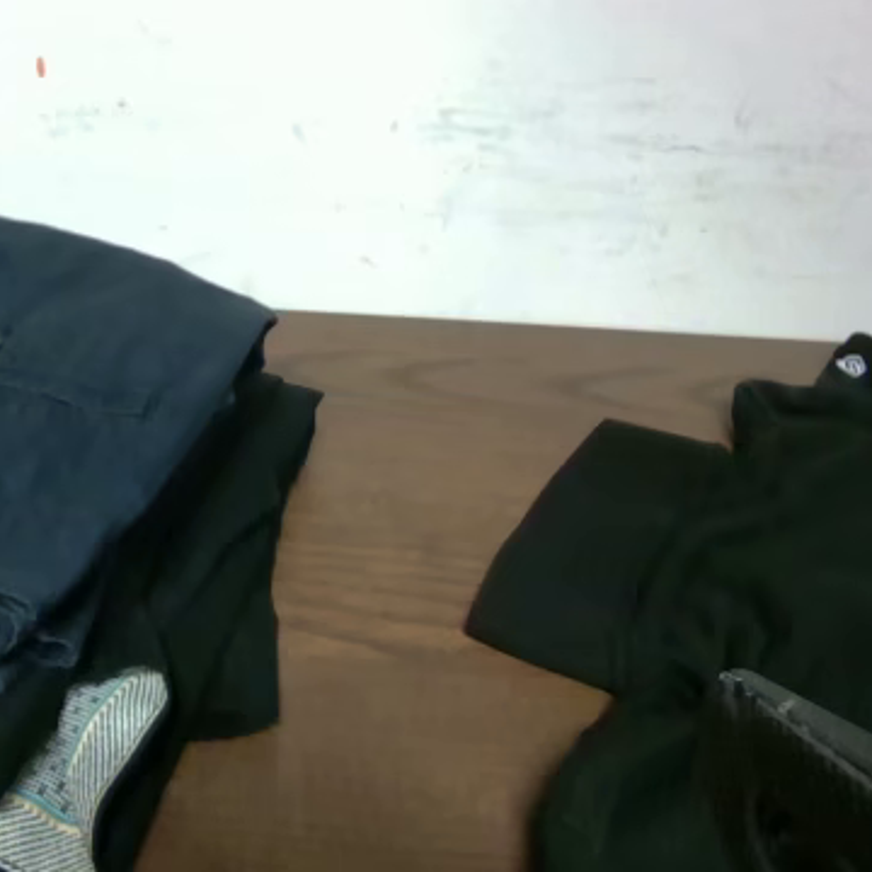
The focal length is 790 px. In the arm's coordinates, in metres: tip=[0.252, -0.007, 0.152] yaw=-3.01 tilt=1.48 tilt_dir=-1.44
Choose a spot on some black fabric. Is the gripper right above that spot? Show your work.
Black fabric: pixel (856, 558)
Spot straight below the gripper: below the image
Gap right in the image ≈ 0.265 m
Gap up in the image ≈ 0.229 m
Image right, in the arm's axes = (cos(yaw), sin(yaw)) = (cos(-3.01), sin(-3.01)) = (-0.991, -0.131)
Image up, in the arm's axes = (-sin(yaw), cos(yaw)) = (0.131, -0.991)
Move = gap right · image right + gap up · image up = 0.265 · (-0.991, -0.131) + 0.229 · (0.131, -0.991) = (-0.233, -0.262) m
New position = tip + move = (0.252, -0.007) + (-0.233, -0.262) = (0.019, -0.269) m
Length of the move = √((-0.233)² + (-0.262)²) = 0.351 m
Lined up (within 0.02 m)? 0.351 ≥ 0.02, so no
